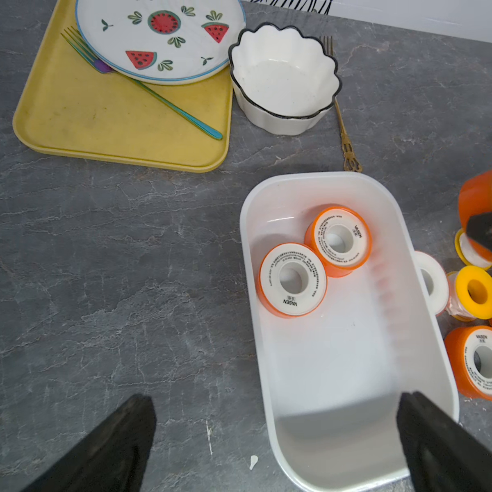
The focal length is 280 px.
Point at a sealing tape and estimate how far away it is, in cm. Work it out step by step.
Pixel: (339, 233)
Opposite edges: (321, 212), (358, 267)
Apparent span = sqrt((358 - 321)^2 + (267 - 212)^2) = 66 px
True span ≈ 6.8 cm
Distance = focal length * true span / apparent span = 280 * 6.8 / 66 = 28.8 cm
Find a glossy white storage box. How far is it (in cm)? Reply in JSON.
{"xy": [341, 357], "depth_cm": 28.6}
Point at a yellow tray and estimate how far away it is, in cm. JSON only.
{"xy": [84, 115], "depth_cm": 31.5}
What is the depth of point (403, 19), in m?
0.49
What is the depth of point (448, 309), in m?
0.32
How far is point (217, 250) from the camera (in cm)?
29.9
